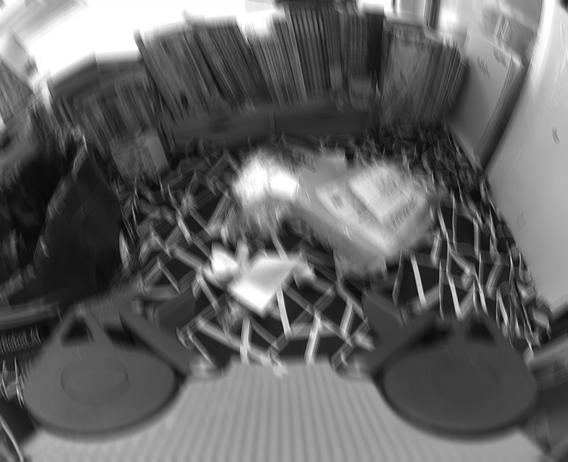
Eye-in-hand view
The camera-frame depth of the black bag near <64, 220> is 19.0 cm.
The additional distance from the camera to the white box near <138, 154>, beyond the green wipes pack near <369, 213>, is 11.3 cm.
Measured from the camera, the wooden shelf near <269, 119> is 58.0 cm away.
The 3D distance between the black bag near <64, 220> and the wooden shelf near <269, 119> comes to 49.2 cm.
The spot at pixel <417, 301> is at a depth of 36.3 cm.
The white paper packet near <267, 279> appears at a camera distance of 39.4 cm.
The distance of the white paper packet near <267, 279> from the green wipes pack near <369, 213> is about 19.8 cm.
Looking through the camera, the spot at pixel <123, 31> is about 53.0 cm away.
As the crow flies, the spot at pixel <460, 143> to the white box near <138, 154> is 76.4 cm.
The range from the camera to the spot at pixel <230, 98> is 59.1 cm.
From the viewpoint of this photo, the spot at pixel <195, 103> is 57.1 cm away.
